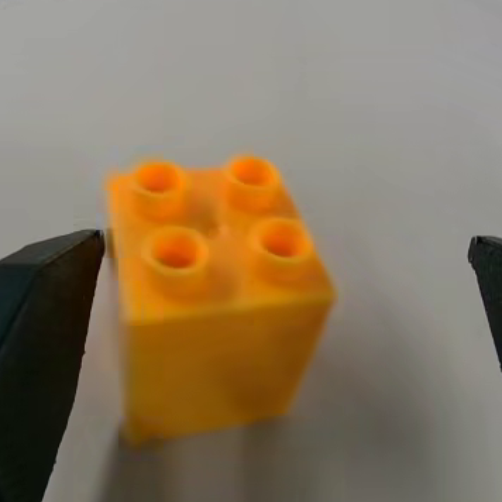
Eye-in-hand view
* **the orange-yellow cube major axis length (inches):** 2
